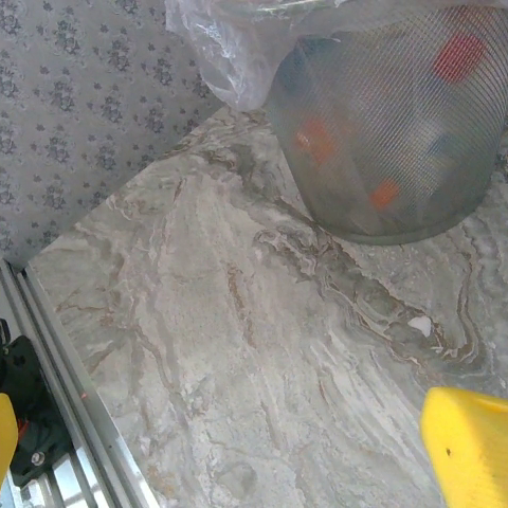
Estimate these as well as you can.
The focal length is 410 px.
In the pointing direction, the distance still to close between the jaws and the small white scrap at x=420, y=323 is 252 millimeters.
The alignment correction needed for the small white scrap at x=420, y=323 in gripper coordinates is 194 millimeters to the right and 152 millimeters down.
